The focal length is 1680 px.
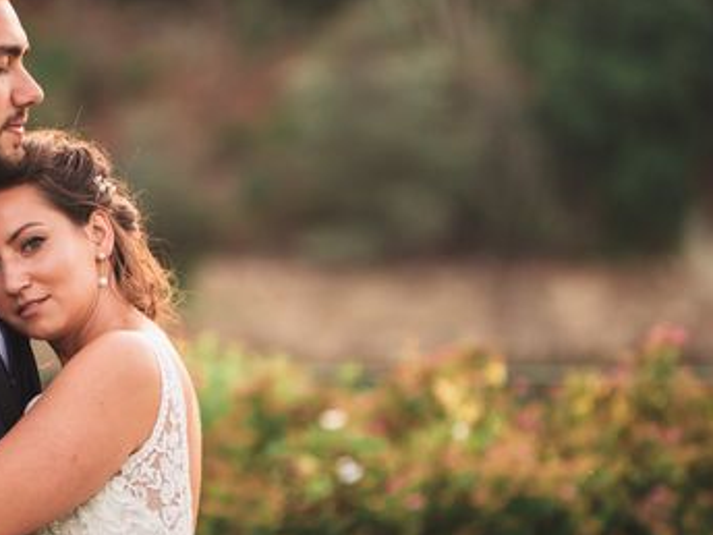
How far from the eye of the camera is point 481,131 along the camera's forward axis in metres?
36.2

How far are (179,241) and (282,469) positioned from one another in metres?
26.6

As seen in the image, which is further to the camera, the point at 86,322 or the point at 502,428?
the point at 502,428

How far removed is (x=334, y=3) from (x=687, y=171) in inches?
478

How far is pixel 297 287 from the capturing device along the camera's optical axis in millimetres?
33151

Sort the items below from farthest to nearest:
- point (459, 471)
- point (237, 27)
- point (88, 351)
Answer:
point (237, 27) > point (459, 471) > point (88, 351)

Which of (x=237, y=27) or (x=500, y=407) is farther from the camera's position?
(x=237, y=27)

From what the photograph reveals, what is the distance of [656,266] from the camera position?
34.6 metres

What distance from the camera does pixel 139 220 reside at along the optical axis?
3.68 m

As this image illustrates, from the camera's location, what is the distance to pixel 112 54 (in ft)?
140

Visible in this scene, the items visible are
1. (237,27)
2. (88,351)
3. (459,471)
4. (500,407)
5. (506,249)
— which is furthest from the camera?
(237,27)

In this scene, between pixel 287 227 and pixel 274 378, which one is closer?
pixel 274 378

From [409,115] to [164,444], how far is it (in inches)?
1237

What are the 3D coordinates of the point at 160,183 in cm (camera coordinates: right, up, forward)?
(-386, 165, 3288)

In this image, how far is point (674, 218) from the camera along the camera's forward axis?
118ft

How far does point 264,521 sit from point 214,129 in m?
34.2

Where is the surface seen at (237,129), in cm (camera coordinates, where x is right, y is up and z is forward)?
(-277, 321, 3888)

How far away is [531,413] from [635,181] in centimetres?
2992

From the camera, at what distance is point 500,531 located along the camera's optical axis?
571 cm

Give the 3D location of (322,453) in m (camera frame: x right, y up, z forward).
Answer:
(-0.13, -0.68, 6.12)

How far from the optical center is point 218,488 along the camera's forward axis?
5578mm

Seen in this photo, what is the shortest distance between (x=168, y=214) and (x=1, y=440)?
29824mm

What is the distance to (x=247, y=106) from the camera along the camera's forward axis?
4011 cm
